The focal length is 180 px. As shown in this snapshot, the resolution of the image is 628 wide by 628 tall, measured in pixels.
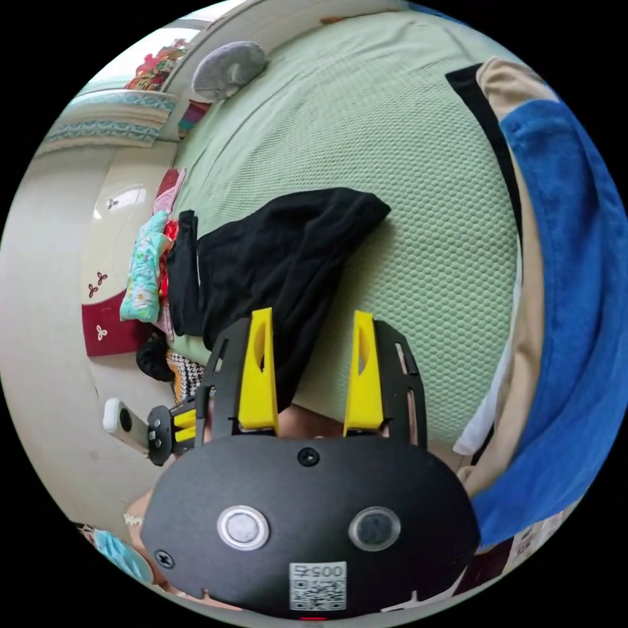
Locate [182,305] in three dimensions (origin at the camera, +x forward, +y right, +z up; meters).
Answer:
(0.519, -0.450, 0.046)

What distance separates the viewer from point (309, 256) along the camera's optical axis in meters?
0.191

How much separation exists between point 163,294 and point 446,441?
3.552 ft

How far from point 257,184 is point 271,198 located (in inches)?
2.79

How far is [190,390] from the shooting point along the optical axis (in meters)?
0.819

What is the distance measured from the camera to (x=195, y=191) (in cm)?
51.6

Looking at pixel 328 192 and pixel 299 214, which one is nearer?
pixel 328 192

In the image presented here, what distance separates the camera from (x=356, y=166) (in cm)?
17.5

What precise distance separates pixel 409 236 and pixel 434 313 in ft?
0.258

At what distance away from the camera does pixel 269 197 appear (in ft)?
0.898

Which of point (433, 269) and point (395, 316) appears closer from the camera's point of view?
point (433, 269)

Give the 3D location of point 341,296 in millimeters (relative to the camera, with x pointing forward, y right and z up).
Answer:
(212, 29, 27)

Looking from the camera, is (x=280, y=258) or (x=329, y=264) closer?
(x=329, y=264)

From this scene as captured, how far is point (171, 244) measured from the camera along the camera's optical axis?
68.0cm

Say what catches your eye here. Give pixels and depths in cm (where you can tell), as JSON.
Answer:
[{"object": "blue garment", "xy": [569, 294]}, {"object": "shirt", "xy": [281, 261], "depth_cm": 26.9}]

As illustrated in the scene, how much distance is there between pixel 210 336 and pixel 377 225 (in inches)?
17.72

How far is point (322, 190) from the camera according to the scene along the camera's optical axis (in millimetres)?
196

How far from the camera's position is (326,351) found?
23.4 centimetres
